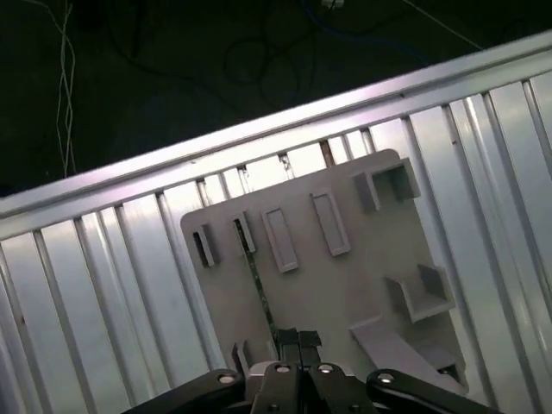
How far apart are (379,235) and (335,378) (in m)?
0.214

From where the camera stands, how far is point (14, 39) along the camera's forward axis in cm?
114.0

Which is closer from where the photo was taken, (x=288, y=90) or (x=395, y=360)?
(x=395, y=360)

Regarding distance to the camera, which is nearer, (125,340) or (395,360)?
(395,360)

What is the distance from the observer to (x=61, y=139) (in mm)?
1135

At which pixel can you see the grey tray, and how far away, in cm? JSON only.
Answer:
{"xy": [345, 294], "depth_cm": 30.8}

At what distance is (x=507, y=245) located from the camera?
0.318m

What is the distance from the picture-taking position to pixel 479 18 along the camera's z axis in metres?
1.149

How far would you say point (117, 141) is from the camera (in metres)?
1.132

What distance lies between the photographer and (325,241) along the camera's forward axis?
307 mm

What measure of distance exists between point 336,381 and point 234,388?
0.107ft

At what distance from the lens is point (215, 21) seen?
3.709ft

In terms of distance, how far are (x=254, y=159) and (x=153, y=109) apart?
94.5 centimetres

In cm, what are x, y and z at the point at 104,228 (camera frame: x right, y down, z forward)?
(-15.8, 1.5, 31.7)

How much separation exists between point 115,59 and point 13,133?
1.396 feet

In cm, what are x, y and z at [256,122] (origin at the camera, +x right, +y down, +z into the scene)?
(-1.7, -8.3, 31.6)

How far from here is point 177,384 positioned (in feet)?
1.031
